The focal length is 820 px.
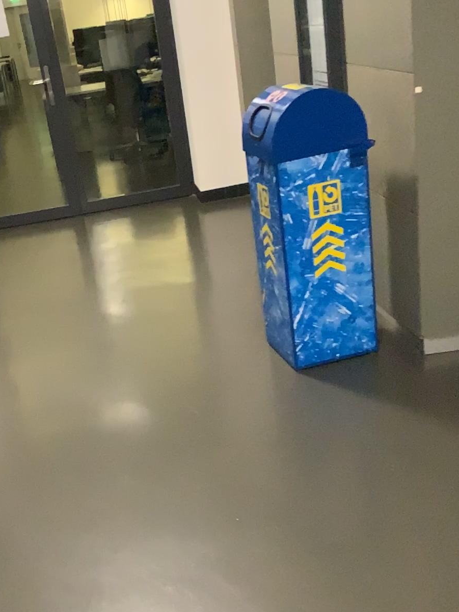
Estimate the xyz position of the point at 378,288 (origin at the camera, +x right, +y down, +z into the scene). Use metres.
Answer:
(0.66, -0.08, 3.72)

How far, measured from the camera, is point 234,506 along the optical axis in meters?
2.51

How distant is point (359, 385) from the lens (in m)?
3.21

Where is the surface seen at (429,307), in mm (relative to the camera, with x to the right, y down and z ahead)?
(784, 9, 3300)

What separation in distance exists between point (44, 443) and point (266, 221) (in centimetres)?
124

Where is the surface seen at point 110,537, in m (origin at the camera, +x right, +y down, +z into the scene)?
(-0.36, 0.69, 2.43)

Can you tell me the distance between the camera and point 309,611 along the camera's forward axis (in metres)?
2.04

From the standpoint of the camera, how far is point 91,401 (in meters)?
3.31

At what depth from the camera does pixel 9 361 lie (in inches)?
151

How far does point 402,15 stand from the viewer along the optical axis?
2.94m

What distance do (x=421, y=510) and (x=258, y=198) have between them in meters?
1.49

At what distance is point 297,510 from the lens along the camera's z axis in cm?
246

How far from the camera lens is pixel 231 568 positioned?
2.23 meters

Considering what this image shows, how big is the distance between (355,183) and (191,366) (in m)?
1.01

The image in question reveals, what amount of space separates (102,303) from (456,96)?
2.17 m

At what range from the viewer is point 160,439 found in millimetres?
2946
